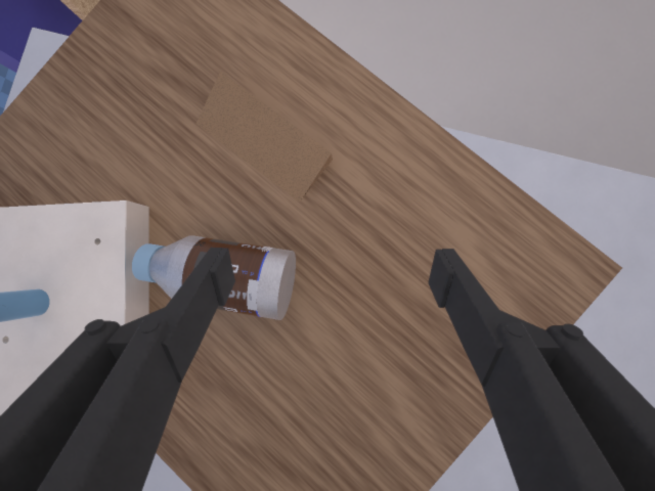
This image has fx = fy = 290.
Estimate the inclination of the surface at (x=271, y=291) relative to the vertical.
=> Approx. 84°
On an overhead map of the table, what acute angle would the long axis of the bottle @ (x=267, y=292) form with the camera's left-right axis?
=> Approx. 9°
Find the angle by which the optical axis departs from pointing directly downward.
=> Approx. 5°
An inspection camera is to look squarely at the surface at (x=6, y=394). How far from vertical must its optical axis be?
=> Approx. 0°
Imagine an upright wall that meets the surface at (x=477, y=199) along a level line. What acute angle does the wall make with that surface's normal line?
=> Approx. 0°
